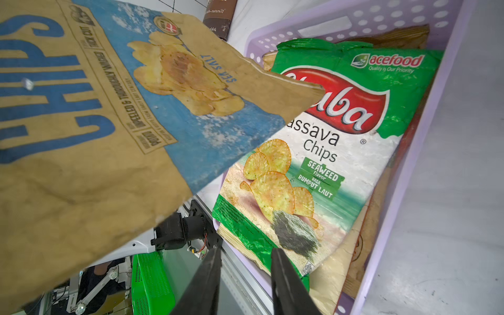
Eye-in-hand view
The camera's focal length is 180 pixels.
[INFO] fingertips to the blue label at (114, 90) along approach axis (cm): 5
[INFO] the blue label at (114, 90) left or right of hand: left
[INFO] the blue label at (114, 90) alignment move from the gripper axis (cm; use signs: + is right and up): (-8, 7)
